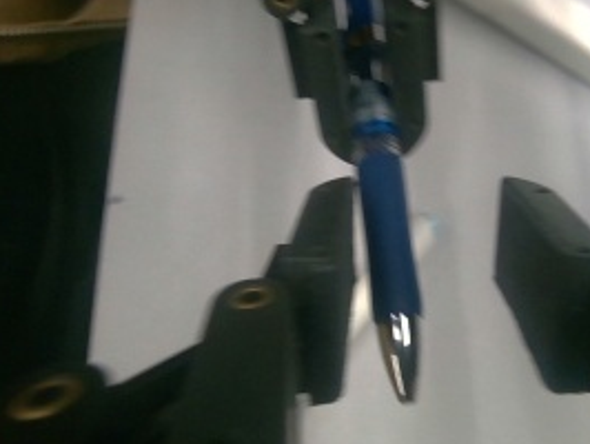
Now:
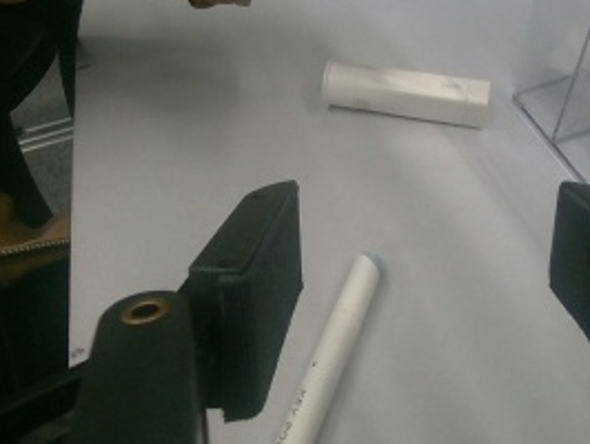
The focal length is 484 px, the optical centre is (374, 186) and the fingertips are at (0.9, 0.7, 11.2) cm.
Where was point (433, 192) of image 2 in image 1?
[526, 159]
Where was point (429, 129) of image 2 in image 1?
[550, 76]
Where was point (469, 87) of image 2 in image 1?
out of view
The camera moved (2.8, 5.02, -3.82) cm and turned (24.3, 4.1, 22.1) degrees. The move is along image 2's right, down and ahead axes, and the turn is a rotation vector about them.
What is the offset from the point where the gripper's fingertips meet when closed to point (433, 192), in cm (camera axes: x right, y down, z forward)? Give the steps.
In image 1: (526, 159)
Lens distortion: small
Without the rotation = (526, 159) rotated by (-24.3, -4.1, -22.1) degrees = (513, 313)
Shift in y = 313 − 192 = 121 px
Pixels from centre = 313 − 186 = 127 px
Depth = (focal length × move down − pixels from centre × move ahead) / shift = (484 × 5.02 − 127 × (-3.82)) / 121 = (2429.68 − (-485.14)) / 121 = 2914.82 / 121 = 24.1 cm
Right of the camera = (x − centre x) × depth / focal length = (433 − 374) × 24.1 / 484 = 2.9 cm
Down from the camera = (y − centre y) × depth / focal length = (192 − 186) × 24.1 / 484 = 0.3 cm
From the fingertips = (right, down, depth) − fingertips = (2.9, 0.3, 24.1) − (0.9, 0.7, 11.2) = (2.0, -0.4, 12.9) cm
Between the fingers? no
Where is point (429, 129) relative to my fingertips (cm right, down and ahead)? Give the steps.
In image 1: (550, 76)
Lens distortion: small
Without the rotation = (550, 76) rotated by (-24.3, -4.1, -22.1) degrees = (495, 230)
Shift in y = 230 − 129 = 101 px
Pixels from centre = 230 − 186 = 44 px
Depth = (focal length × move down − pixels from centre × move ahead) / shift = (484 × 5.02 − 44 × (-3.82)) / 101 = (2429.68 − (-168.08)) / 101 = 2597.76 / 101 = 25.7 cm
Right of the camera = (x − centre x) × depth / focal length = (429 − 374) × 25.7 / 484 = 2.9 cm
Down from the camera = (y − centre y) × depth / focal length = (129 − 186) × 25.7 / 484 = -3.0 cm
From the fingertips = (right, down, depth) − fingertips = (2.9, -3.0, 25.7) − (0.9, 0.7, 11.2) = (2.0, -3.7, 14.5) cm
Between the fingers? no
